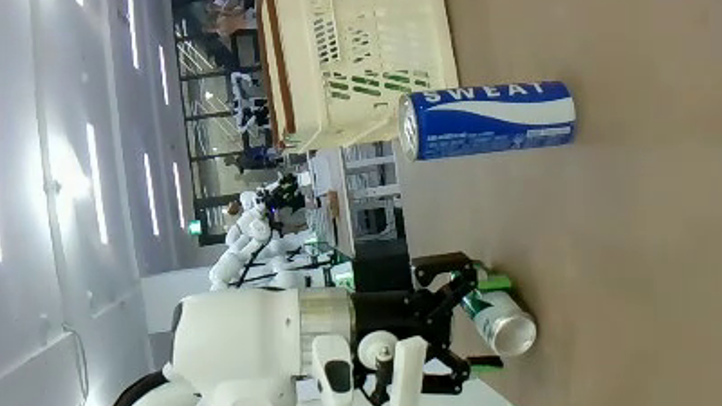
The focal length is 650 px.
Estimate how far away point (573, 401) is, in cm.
55.4
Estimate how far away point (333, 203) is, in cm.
330.6
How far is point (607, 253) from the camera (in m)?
0.458
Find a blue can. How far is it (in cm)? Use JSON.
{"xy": [470, 119], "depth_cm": 45.7}
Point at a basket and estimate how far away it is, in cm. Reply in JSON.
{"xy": [358, 0], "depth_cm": 68.9}
